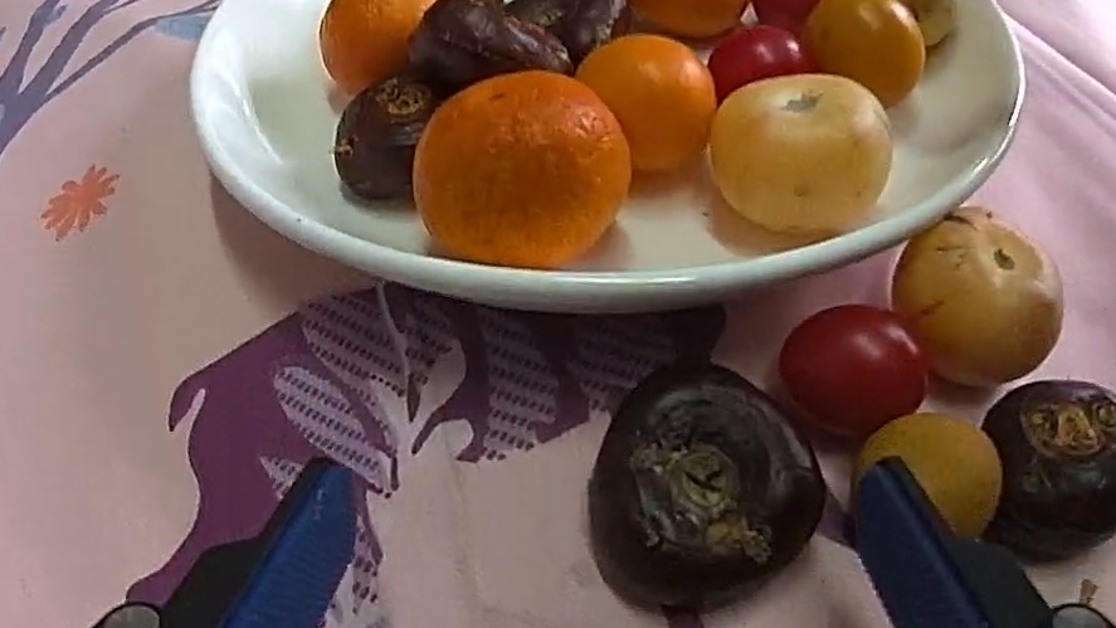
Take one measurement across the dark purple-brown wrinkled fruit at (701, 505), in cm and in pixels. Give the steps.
True size: about 4.3 cm
Edge pixels: (622, 401), (763, 586)
Size in pixels = sqrt((763 - 622)^2 + (586 - 401)^2) = 233 px
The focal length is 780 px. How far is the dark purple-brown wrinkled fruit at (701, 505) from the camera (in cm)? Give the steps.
Distance = focal length * true size / size in pixels = 780 * 4.3 / 233 = 14.4 cm
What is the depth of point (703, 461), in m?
0.136
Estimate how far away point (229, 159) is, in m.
0.169
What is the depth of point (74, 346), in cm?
17.9
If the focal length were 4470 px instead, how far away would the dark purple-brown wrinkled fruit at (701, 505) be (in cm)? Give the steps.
Distance = focal length * true size / size in pixels = 4470 * 4.3 / 233 = 82.5 cm
